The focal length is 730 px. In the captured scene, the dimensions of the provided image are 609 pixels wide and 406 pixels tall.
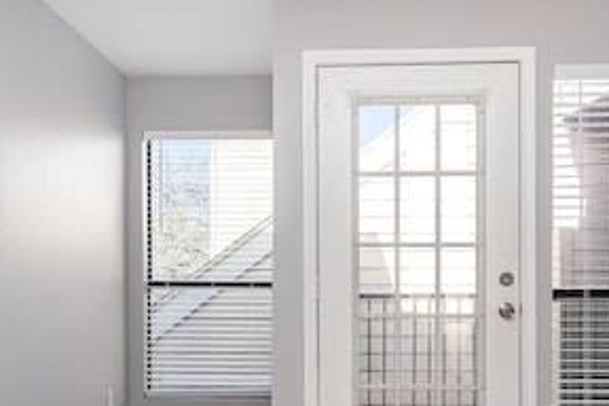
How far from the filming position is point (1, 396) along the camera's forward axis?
2863 mm

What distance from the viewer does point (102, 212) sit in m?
4.23

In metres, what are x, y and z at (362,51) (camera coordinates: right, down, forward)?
(0.25, -0.64, 3.23)

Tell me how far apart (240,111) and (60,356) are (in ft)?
6.58

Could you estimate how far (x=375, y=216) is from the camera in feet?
10.6

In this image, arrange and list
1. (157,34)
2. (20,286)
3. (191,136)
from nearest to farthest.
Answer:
1. (20,286)
2. (157,34)
3. (191,136)

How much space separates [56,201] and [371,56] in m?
1.63

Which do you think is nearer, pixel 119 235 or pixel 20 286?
pixel 20 286

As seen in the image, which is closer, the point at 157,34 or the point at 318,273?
the point at 318,273

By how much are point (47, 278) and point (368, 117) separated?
1650 millimetres

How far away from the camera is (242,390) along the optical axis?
469cm

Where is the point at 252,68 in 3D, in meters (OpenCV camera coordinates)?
(-0.32, -0.82, 4.65)

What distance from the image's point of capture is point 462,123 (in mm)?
3213

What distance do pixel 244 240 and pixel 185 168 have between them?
61cm

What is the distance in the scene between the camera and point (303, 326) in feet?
10.4

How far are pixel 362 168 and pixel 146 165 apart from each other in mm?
2021

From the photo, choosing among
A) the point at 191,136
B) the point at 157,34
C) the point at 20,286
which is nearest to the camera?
the point at 20,286

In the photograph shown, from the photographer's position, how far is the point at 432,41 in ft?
10.6

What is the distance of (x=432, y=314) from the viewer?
3165 millimetres

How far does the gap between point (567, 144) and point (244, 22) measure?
1.67m

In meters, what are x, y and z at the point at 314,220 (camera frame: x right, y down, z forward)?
(0.04, 0.08, 3.20)

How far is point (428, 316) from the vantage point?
3168mm
